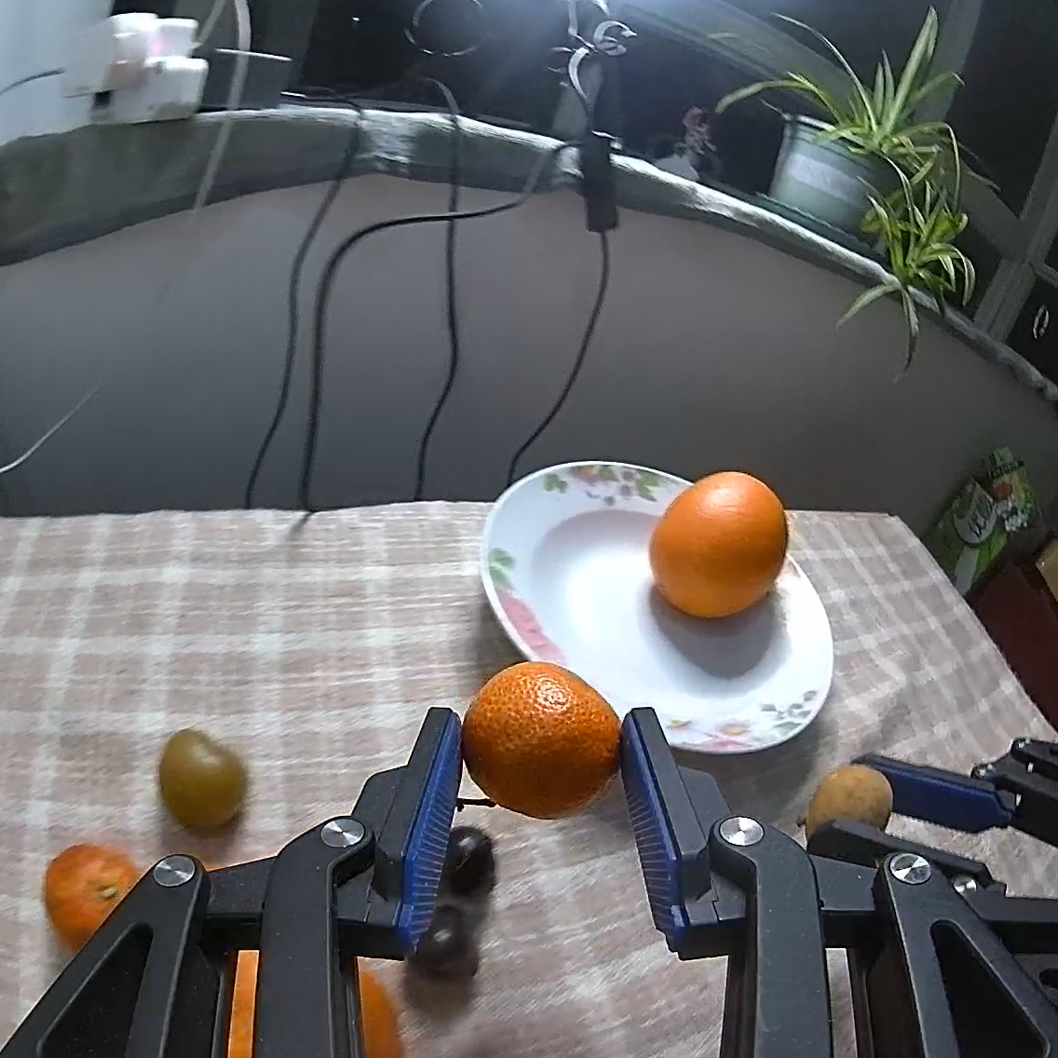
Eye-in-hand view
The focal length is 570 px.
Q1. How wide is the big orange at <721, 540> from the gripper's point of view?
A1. 6.2 centimeters

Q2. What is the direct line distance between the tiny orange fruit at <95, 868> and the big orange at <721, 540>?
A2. 27.2 centimeters

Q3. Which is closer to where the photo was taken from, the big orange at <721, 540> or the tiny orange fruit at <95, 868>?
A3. The tiny orange fruit

